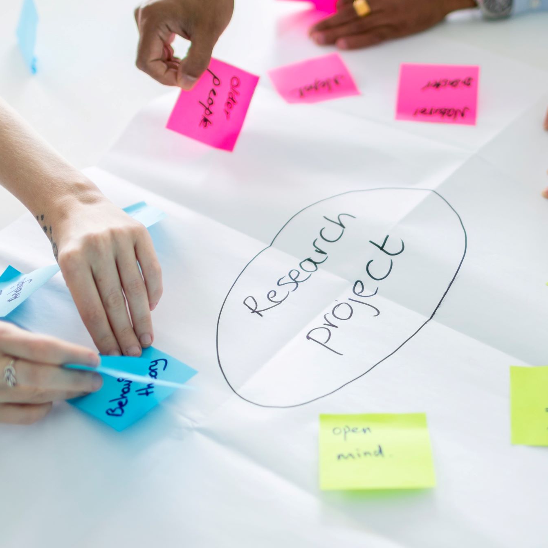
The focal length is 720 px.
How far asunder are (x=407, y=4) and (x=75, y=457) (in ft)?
2.70

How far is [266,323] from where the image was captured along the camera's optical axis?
2.40 feet

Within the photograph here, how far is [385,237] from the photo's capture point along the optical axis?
81 cm

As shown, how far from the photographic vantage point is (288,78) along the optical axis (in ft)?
3.46

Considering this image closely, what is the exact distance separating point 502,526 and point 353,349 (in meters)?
0.22

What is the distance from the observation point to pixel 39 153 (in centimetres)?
85

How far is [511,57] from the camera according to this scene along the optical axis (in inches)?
41.5

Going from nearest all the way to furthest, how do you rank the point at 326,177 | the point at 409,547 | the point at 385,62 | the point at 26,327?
the point at 409,547, the point at 26,327, the point at 326,177, the point at 385,62

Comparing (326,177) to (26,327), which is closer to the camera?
(26,327)

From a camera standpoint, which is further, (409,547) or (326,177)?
(326,177)

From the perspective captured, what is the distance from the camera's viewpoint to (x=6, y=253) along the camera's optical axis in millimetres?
837

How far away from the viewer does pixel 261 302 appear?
29.7 inches

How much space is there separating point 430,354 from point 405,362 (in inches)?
1.0

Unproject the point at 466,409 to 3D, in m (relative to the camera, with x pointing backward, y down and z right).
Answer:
(-0.63, 0.12, 0.17)

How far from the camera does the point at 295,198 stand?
0.87 meters

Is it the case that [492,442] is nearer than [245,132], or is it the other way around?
[492,442]

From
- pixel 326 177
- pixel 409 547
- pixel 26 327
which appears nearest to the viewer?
pixel 409 547

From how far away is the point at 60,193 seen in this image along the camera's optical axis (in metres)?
0.81

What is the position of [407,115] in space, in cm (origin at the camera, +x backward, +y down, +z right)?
(-98, -22, 18)

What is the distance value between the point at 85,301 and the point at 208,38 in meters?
0.45

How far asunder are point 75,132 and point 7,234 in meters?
0.21

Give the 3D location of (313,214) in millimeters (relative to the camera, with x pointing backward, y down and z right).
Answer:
(-848, -70, 47)

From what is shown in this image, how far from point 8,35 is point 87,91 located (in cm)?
21
